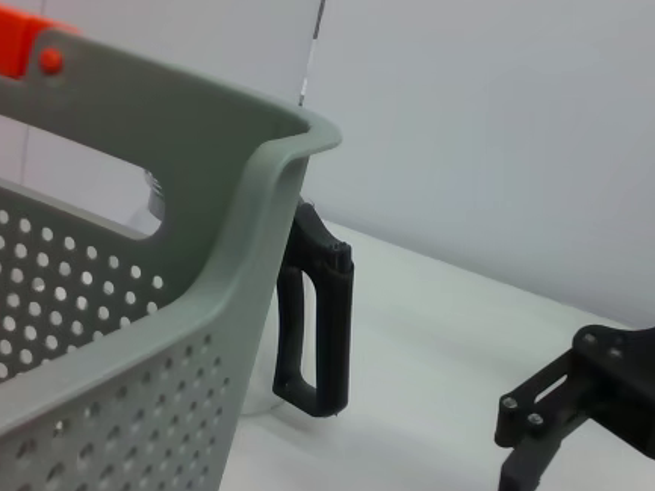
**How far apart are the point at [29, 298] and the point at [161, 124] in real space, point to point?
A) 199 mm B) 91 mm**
B

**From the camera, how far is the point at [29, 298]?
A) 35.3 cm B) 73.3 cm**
A

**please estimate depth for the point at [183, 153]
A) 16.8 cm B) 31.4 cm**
B

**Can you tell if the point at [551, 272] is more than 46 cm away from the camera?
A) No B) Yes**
B

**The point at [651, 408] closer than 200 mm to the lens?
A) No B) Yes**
A

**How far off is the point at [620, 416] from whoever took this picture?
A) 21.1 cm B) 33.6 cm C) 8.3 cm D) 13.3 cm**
B

